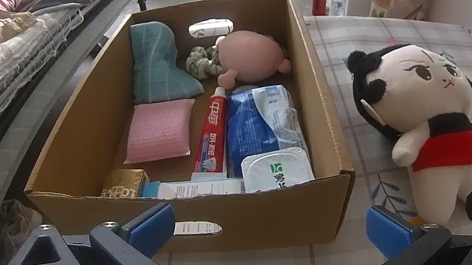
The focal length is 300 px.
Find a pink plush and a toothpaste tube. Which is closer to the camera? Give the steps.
Pink plush: at (250, 57), depth ≈ 41.1 cm
Toothpaste tube: at (210, 166), depth ≈ 33.4 cm
Depths: 33.4 < 41.1
Closer: toothpaste tube
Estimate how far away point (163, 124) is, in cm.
35.8
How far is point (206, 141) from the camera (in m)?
0.353
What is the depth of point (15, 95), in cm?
46.1
